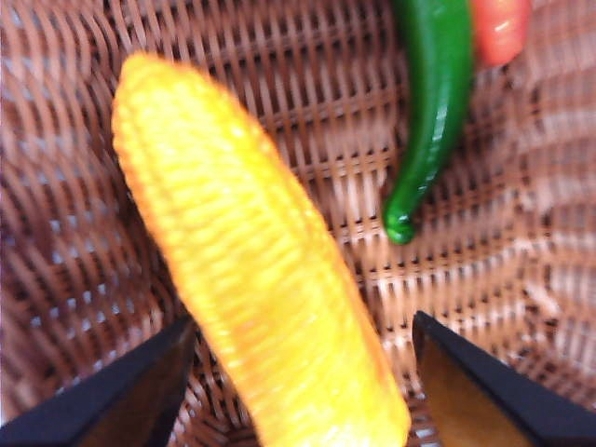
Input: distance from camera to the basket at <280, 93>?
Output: 14.8 cm
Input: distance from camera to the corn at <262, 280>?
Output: 10.9 cm
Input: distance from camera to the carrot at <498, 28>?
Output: 13.3 cm
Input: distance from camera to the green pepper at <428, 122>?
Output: 13.3 cm
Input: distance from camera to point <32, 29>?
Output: 11.6 cm
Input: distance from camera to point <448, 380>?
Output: 9.7 cm
